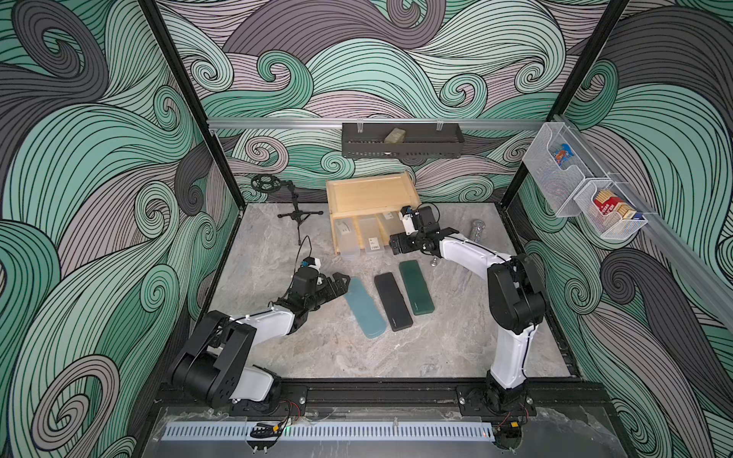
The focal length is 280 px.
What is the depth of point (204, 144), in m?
1.000
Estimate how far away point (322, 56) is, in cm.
83.2
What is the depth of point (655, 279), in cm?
64.3
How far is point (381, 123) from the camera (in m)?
0.947
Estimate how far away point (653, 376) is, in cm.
64.7
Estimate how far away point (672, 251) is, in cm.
57.8
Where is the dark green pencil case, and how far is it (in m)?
(420, 296), 0.947 m
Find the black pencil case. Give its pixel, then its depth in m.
(399, 316), 0.891 m
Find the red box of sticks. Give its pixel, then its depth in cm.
(607, 202), 67.5 cm
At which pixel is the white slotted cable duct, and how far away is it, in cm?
(481, 431), 70.6 cm
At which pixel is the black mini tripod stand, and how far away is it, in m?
(263, 183), 0.950 m
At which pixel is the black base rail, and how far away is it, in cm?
(553, 398), 76.1 cm
